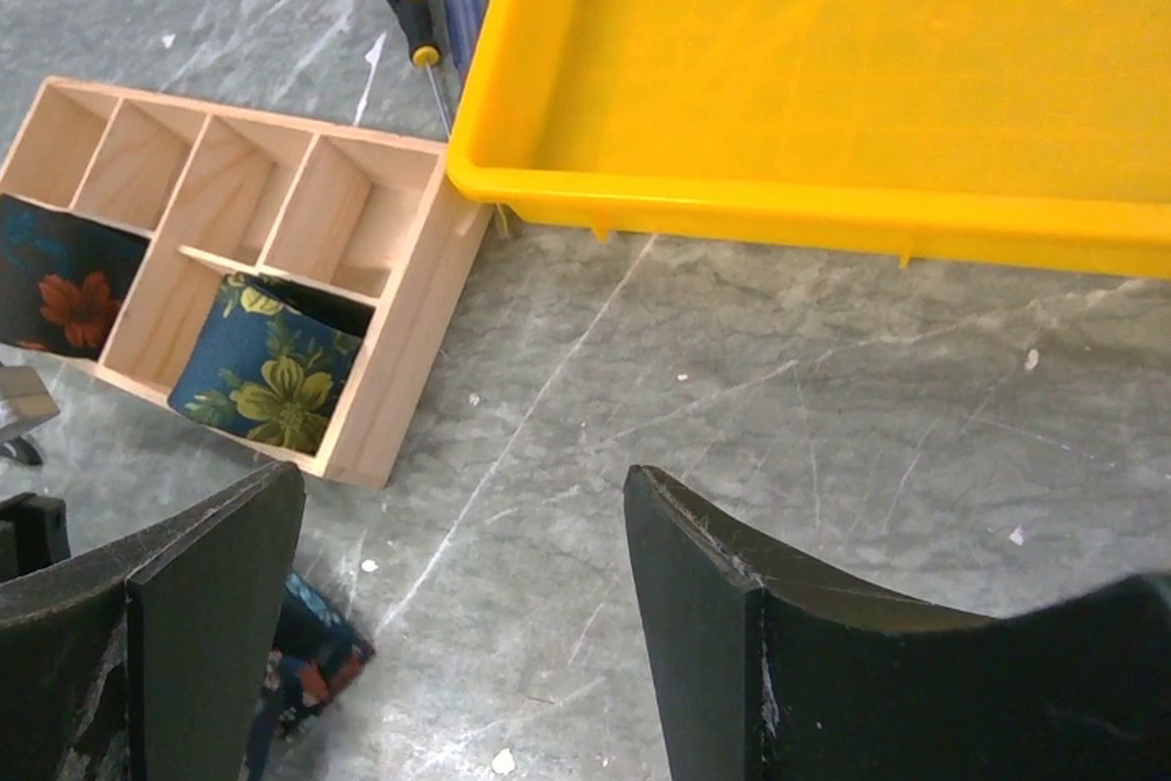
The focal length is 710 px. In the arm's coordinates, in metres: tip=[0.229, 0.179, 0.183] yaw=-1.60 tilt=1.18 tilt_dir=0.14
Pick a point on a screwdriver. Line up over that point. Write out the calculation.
Screwdriver: pixel (421, 61)
Going straight down, the gripper lands at: (631, 536)
Error right in the image ≈ -0.101 m
Error up in the image ≈ 0.262 m
Image right, in the arm's axes = (cos(yaw), sin(yaw)) = (cos(-1.60), sin(-1.60)) = (-0.029, -1.000)
Image up, in the arm's axes = (-sin(yaw), cos(yaw)) = (1.000, -0.029)
Move = error right * image right + error up * image up = -0.101 * (-0.029, -1.000) + 0.262 * (1.000, -0.029) = (0.265, 0.093) m
Goal = tip + move = (0.229, 0.179) + (0.265, 0.093) = (0.494, 0.272) m
Length of the move = sqrt(0.265^2 + 0.093^2) = 0.281 m
Lined up before the move (within 0.02 m)? 0.281 >= 0.02, so no
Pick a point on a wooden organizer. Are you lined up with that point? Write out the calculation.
Wooden organizer: pixel (315, 203)
Going straight down, the gripper lands at: (631, 536)
Error right in the image ≈ -0.143 m
Error up in the image ≈ 0.166 m
Image right, in the arm's axes = (cos(yaw), sin(yaw)) = (cos(-1.60), sin(-1.60)) = (-0.029, -1.000)
Image up, in the arm's axes = (-sin(yaw), cos(yaw)) = (1.000, -0.029)
Move = error right * image right + error up * image up = -0.143 * (-0.029, -1.000) + 0.166 * (1.000, -0.029) = (0.170, 0.138) m
Goal = tip + move = (0.229, 0.179) + (0.170, 0.138) = (0.399, 0.317) m
Length of the move = sqrt(0.170^2 + 0.138^2) = 0.219 m
Lined up (within 0.02 m)? 0.219 >= 0.02, so no
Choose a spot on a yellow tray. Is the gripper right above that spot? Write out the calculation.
Yellow tray: pixel (917, 126)
Going straight down, the gripper lands at: (631, 536)
Error right in the image ≈ 0.132 m
Error up in the image ≈ 0.168 m
Image right, in the arm's axes = (cos(yaw), sin(yaw)) = (cos(-1.60), sin(-1.60)) = (-0.029, -1.000)
Image up, in the arm's axes = (-sin(yaw), cos(yaw)) = (1.000, -0.029)
Move = error right * image right + error up * image up = 0.132 * (-0.029, -1.000) + 0.168 * (1.000, -0.029) = (0.164, -0.137) m
Goal = tip + move = (0.229, 0.179) + (0.164, -0.137) = (0.393, 0.042) m
Length of the move = sqrt(0.164^2 + (-0.137)^2) = 0.214 m
Lined up (within 0.02 m)? 0.214 >= 0.02, so no
